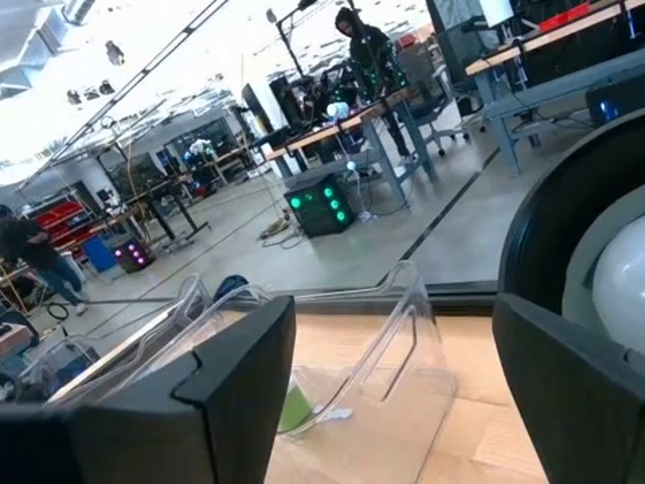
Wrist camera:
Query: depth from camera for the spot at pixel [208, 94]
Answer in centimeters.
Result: ~523.3 centimeters.
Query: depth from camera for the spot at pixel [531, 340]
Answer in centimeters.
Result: ~8.3 centimeters.
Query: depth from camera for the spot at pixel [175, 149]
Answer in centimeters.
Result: ~546.4 centimeters.
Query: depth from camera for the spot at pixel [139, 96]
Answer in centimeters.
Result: ~522.8 centimeters.
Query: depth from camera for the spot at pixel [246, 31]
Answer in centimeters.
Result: ~493.1 centimeters.
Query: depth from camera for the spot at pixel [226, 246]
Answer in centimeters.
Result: ~523.6 centimeters.
